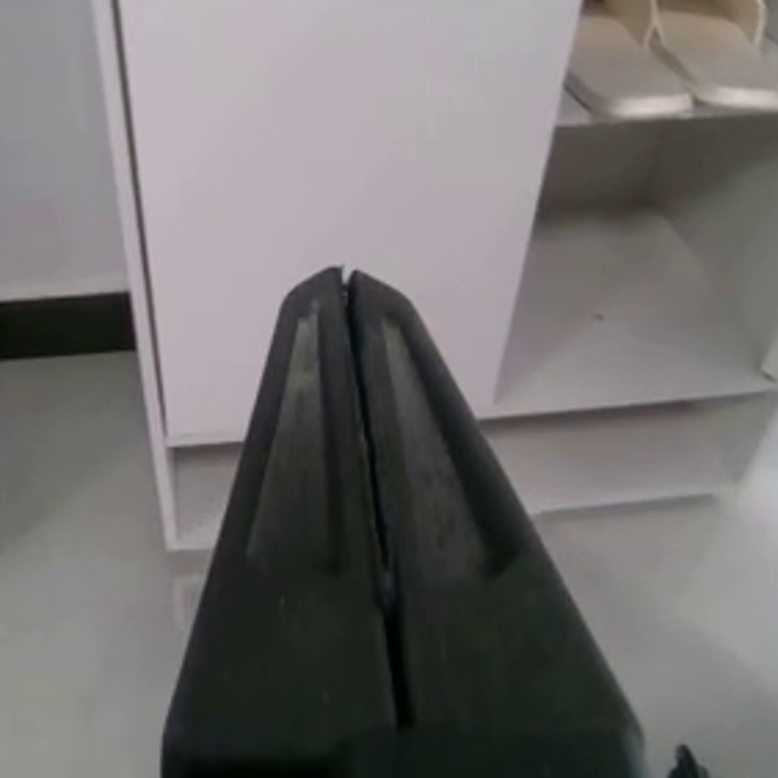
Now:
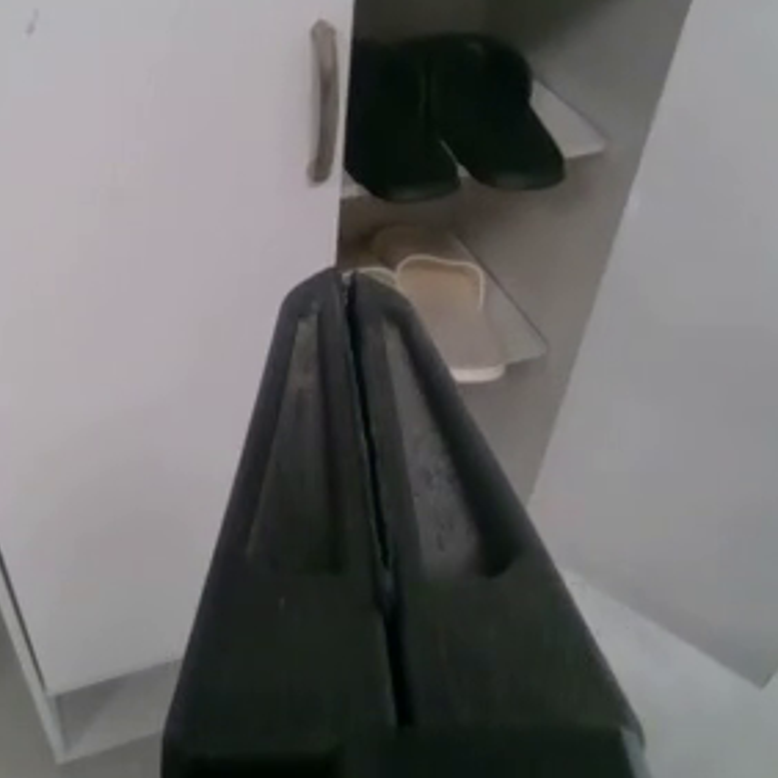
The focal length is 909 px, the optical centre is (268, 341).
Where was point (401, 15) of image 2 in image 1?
out of view
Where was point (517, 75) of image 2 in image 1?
out of view
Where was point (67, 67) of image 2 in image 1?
out of view
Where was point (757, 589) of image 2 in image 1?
out of view
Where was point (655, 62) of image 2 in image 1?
out of view
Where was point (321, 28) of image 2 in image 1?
out of view
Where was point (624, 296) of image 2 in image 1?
out of view
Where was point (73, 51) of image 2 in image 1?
out of view
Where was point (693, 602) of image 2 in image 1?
out of view
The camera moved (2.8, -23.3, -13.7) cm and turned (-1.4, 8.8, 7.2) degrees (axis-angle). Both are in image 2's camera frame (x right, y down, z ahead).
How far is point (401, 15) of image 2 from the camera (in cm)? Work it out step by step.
In image 1: out of view, so can't triangulate
Depth ≈ 76.8 cm
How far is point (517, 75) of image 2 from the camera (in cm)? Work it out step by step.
In image 1: out of view, so can't triangulate
Depth ≈ 66.6 cm
